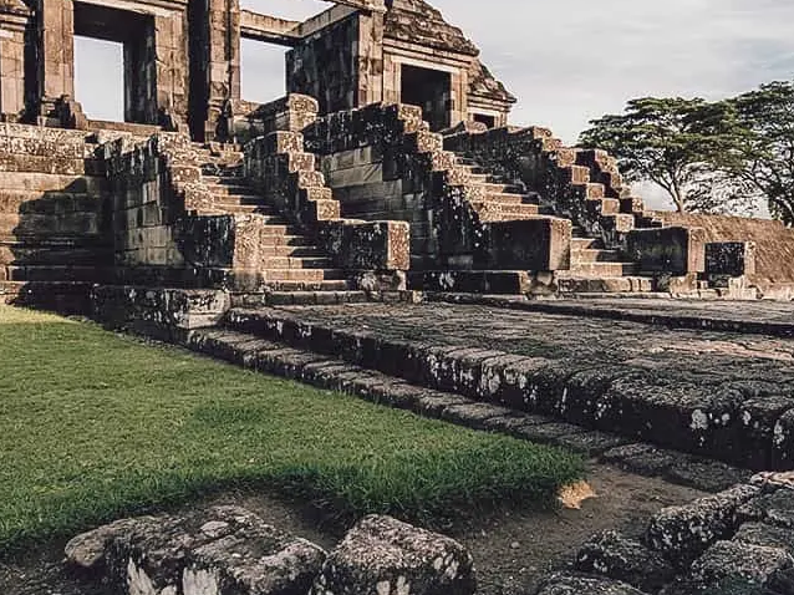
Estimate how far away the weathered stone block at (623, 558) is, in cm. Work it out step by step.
Edge pixels: (577, 549), (674, 577)
True size ≈ 29.2 cm
Size in pixels = √((674 − 577)² + (577 − 549)²) = 101 px
Focal length ≈ 760 px
Distance from the camera = focal length × true size / size in pixels = 760 × 29.2 / 101 = 219.7 cm
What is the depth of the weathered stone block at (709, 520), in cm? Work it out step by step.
Edge pixels: (656, 551), (748, 483)
True size ≈ 34.8 cm
Size in pixels = √((748 − 656)² + (551 − 483)²) = 114 px
Distance from the camera = focal length × true size / size in pixels = 760 × 34.8 / 114 = 232.0 cm
